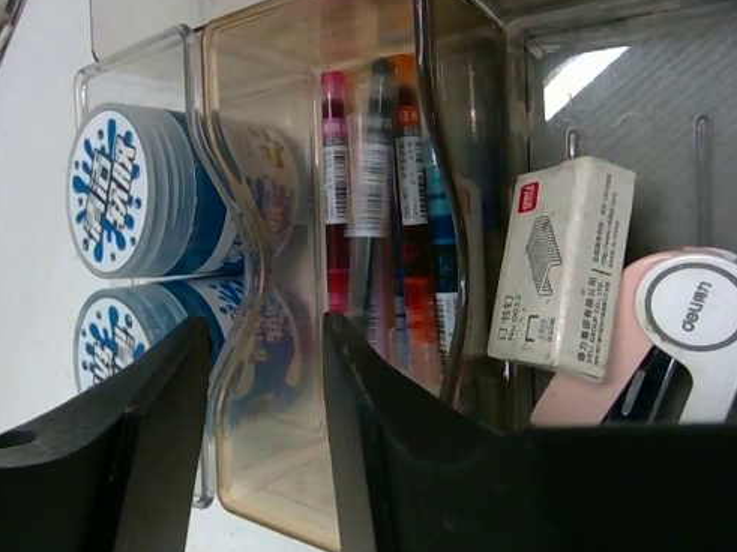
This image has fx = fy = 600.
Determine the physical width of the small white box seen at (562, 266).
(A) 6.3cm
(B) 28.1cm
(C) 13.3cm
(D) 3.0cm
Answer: (D)
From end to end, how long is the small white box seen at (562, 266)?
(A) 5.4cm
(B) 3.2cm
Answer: (A)
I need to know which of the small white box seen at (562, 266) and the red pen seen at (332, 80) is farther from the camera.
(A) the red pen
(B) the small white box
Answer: (A)
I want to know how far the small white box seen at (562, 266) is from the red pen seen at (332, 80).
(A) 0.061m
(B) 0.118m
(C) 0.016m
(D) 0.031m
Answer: (B)
